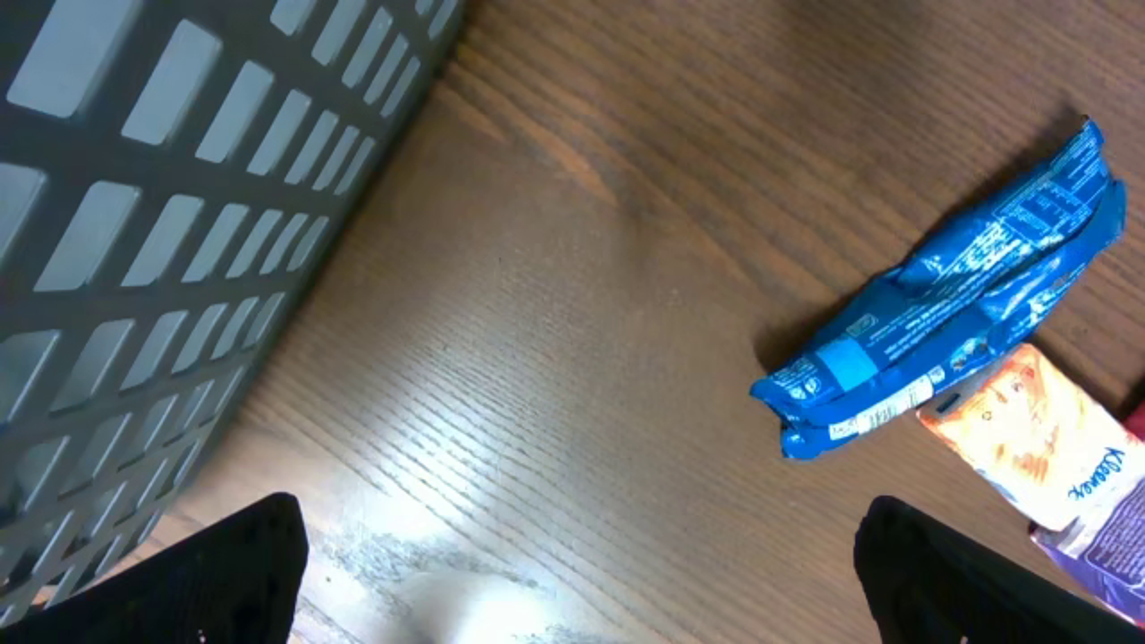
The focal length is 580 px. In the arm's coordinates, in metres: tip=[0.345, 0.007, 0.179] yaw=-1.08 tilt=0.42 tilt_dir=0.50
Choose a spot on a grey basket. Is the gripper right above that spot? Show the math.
Grey basket: pixel (204, 115)
Where the gripper would land: (575, 376)
Error right in the image: about -0.086 m
Error up in the image: about 0.080 m
Image right, in the arm's axes = (cos(yaw), sin(yaw)) = (cos(-1.08), sin(-1.08)) = (0.471, -0.882)
Image up, in the arm's axes = (-sin(yaw), cos(yaw)) = (0.882, 0.471)
Move = error right * image right + error up * image up = -0.086 * (0.471, -0.882) + 0.080 * (0.882, 0.471) = (0.030, 0.114) m
Target = tip + move = (0.345, 0.007) + (0.030, 0.114) = (0.375, 0.121) m
Distance to move = sqrt(0.030^2 + 0.114^2) = 0.118 m
Lined up (within 0.02 m)? 0.118 >= 0.02, so no
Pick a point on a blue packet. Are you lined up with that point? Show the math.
Blue packet: pixel (956, 305)
Where the gripper would land: (575, 376)
Error right in the image: about 0.168 m
Error up in the image: about 0.037 m
Image right, in the arm's axes = (cos(yaw), sin(yaw)) = (cos(-1.08), sin(-1.08)) = (0.471, -0.882)
Image up, in the arm's axes = (-sin(yaw), cos(yaw)) = (0.882, 0.471)
Move = error right * image right + error up * image up = 0.168 * (0.471, -0.882) + 0.037 * (0.882, 0.471) = (0.112, -0.131) m
Target = tip + move = (0.345, 0.007) + (0.112, -0.131) = (0.457, -0.124) m
Distance to move = sqrt(0.112^2 + (-0.131)^2) = 0.172 m
Lined up (within 0.02 m)? 0.172 >= 0.02, so no
